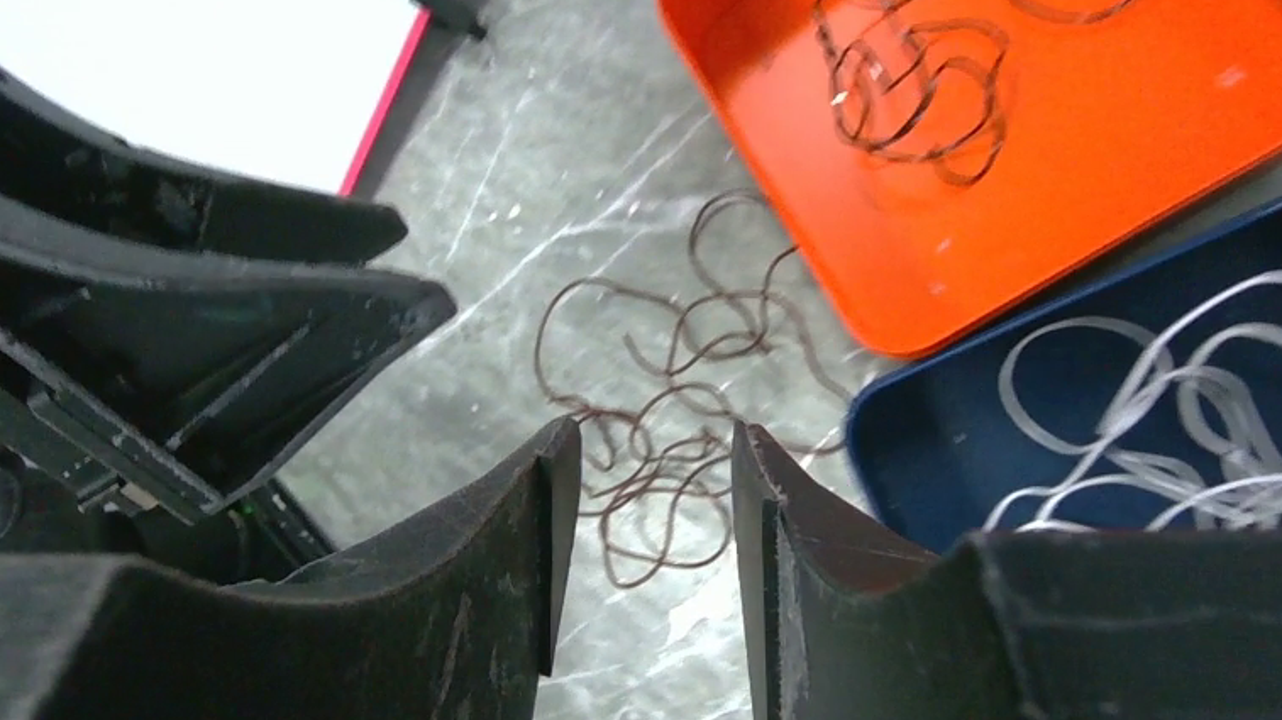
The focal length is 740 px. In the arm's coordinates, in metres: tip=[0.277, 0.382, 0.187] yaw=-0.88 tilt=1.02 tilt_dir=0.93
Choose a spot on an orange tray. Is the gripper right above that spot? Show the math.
Orange tray: pixel (1165, 95)
Where the gripper would land: (825, 431)
Error right in the image ≈ 0.130 m
Error up in the image ≈ 0.123 m
Image right, in the arm's axes = (cos(yaw), sin(yaw)) = (cos(-0.88), sin(-0.88)) = (0.637, -0.771)
Image up, in the arm's axes = (-sin(yaw), cos(yaw)) = (0.771, 0.637)
Move = error right × image right + error up × image up = 0.130 × (0.637, -0.771) + 0.123 × (0.771, 0.637) = (0.178, -0.022) m
Target = tip + move = (0.277, 0.382) + (0.178, -0.022) = (0.455, 0.360) m
Length of the move = √(0.178² + (-0.022)²) = 0.179 m
Lined up (within 0.02 m)? 0.179 ≥ 0.02, so no
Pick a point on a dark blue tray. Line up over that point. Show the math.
Dark blue tray: pixel (942, 456)
Where the gripper would land: (825, 431)
Error right in the image ≈ 0.046 m
Error up in the image ≈ -0.010 m
Image right, in the arm's axes = (cos(yaw), sin(yaw)) = (cos(-0.88), sin(-0.88)) = (0.637, -0.771)
Image up, in the arm's axes = (-sin(yaw), cos(yaw)) = (0.771, 0.637)
Move = error right × image right + error up × image up = 0.046 × (0.637, -0.771) + (-0.010) × (0.771, 0.637) = (0.022, -0.042) m
Target = tip + move = (0.277, 0.382) + (0.022, -0.042) = (0.299, 0.340) m
Length of the move = √(0.022² + (-0.042)²) = 0.047 m
Lined up to begin with (within 0.02 m)? 0.047 ≥ 0.02, so no
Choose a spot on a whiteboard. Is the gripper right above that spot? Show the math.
Whiteboard: pixel (219, 46)
Where the gripper would land: (825, 431)
Error right in the image ≈ -0.283 m
Error up in the image ≈ 0.191 m
Image right, in the arm's axes = (cos(yaw), sin(yaw)) = (cos(-0.88), sin(-0.88)) = (0.637, -0.771)
Image up, in the arm's axes = (-sin(yaw), cos(yaw)) = (0.771, 0.637)
Move = error right × image right + error up × image up = -0.283 × (0.637, -0.771) + 0.191 × (0.771, 0.637) = (-0.033, 0.340) m
Target = tip + move = (0.277, 0.382) + (-0.033, 0.340) = (0.244, 0.722) m
Length of the move = √((-0.033)² + 0.340²) = 0.342 m
Lined up (within 0.02 m)? 0.342 ≥ 0.02, so no
